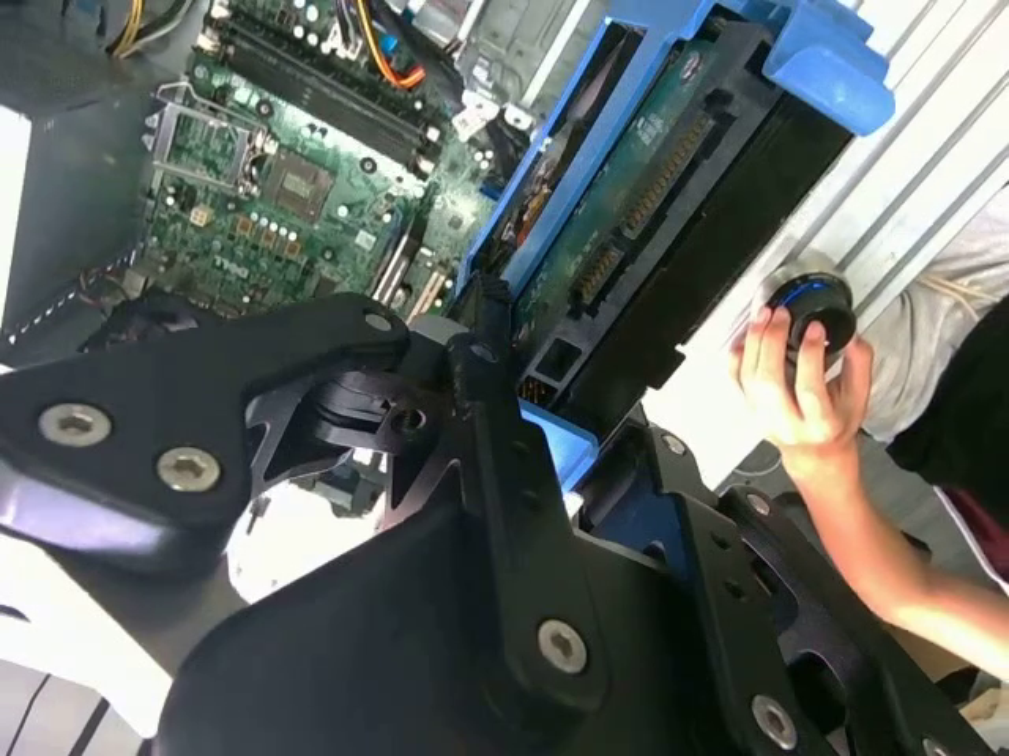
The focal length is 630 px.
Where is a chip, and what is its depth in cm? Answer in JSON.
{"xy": [300, 185], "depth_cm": 43.5}
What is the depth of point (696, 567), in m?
0.087
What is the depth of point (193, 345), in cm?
8.3
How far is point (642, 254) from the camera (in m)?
0.115
